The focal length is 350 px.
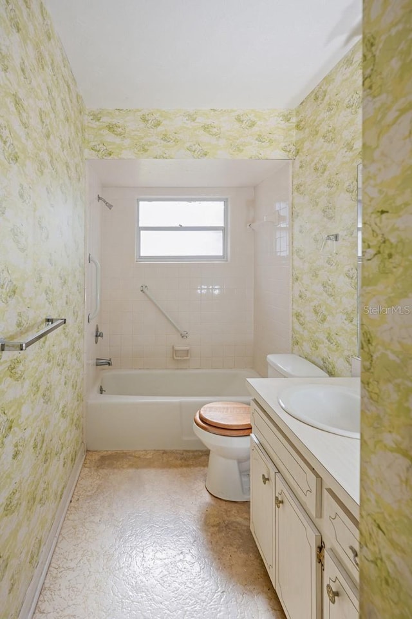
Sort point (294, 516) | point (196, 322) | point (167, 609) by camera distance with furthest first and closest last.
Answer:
point (196, 322) → point (167, 609) → point (294, 516)

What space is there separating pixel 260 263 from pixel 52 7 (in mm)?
2273

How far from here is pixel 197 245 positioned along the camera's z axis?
3.53 m

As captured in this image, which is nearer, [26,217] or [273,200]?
[26,217]

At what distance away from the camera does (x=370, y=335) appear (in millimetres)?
497

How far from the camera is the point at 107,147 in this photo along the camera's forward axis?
254 cm

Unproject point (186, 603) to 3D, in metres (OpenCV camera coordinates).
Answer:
(-0.08, 1.16, 1.39)

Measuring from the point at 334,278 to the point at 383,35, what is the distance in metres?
1.65

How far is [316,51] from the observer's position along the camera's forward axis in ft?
6.19

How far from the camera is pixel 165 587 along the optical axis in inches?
57.7

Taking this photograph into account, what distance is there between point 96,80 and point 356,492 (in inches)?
97.2

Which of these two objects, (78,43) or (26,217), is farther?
(78,43)

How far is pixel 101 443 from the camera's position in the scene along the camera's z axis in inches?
103

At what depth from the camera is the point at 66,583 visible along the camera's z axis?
4.85 ft

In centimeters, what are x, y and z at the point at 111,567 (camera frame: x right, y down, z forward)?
(-42, 114, 156)

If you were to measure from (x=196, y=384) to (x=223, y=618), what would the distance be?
210 cm

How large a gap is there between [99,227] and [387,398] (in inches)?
122

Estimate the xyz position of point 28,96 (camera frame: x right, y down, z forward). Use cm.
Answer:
(-66, -79, 131)

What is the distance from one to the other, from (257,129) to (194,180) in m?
0.76

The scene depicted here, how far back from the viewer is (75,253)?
2205 mm

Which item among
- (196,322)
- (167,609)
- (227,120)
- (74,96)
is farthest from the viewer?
(196,322)

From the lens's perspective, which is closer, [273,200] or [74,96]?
[74,96]

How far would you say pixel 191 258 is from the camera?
3510mm
